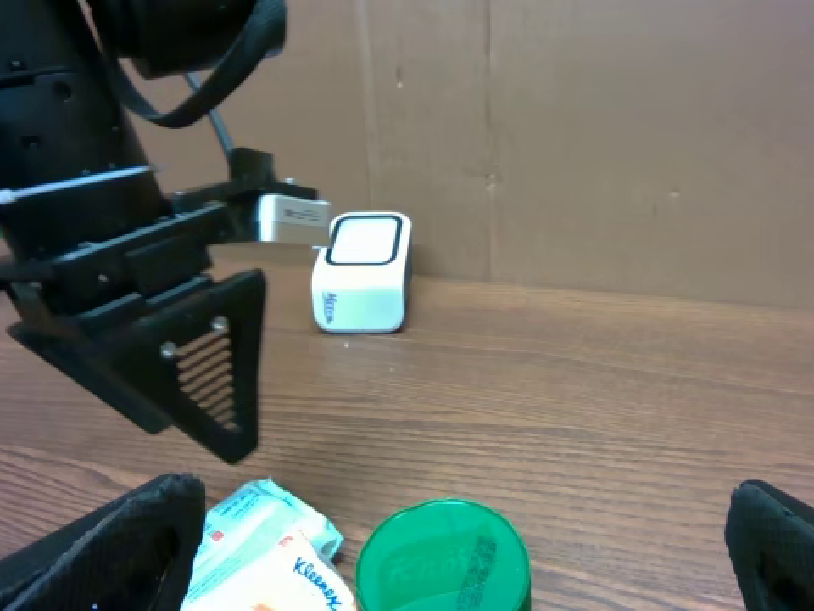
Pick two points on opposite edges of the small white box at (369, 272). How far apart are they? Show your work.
Real size ≈ 9.4 cm
Opposite edges: (314, 272), (411, 272)
Apparent size = 411 − 314 = 97 px
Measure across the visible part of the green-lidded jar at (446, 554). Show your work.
Real size ≈ 6.4 cm
Opposite edges: (360, 554), (528, 554)
Apparent size = 528 − 360 = 168 px
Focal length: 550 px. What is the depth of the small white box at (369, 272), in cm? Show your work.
Distance = focal length × real size ÷ apparent size = 550 × 9.4 ÷ 97 = 53.3 cm
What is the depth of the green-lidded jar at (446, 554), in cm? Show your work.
Distance = focal length × real size ÷ apparent size = 550 × 6.4 ÷ 168 = 21.0 cm
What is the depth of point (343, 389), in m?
0.46
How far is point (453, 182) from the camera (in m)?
0.63
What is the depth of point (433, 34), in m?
0.57
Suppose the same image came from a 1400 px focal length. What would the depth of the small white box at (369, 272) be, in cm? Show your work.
Distance = focal length × real size ÷ apparent size = 1400 × 9.4 ÷ 97 = 135.7 cm
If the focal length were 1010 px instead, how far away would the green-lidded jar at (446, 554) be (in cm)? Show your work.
Distance = focal length × real size ÷ apparent size = 1010 × 6.4 ÷ 168 = 38.5 cm
